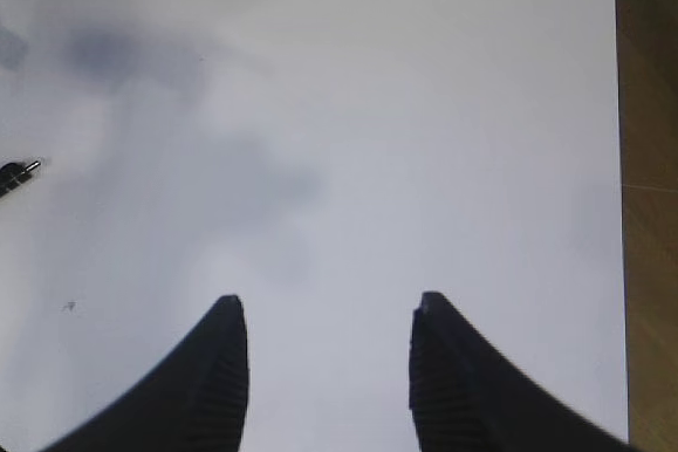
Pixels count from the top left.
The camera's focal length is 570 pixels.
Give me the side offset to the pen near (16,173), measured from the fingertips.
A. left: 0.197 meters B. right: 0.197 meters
A.
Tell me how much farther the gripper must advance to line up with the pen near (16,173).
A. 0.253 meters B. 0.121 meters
A.
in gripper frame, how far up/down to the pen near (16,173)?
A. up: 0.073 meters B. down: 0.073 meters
B.
